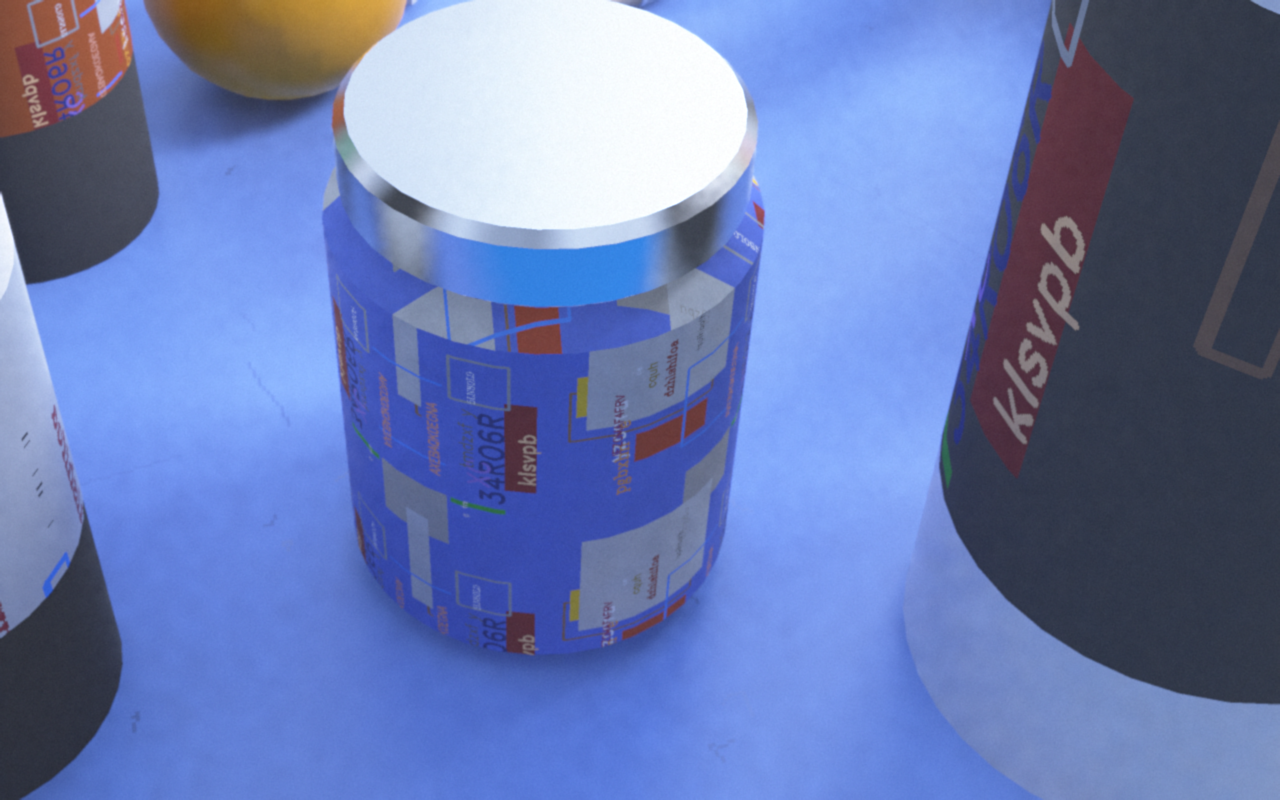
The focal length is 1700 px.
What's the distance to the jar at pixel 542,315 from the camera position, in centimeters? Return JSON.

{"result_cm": 25.4}

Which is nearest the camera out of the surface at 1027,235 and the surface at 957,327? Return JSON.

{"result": "surface at 1027,235"}

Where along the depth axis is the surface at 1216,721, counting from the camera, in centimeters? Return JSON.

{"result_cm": 26.9}

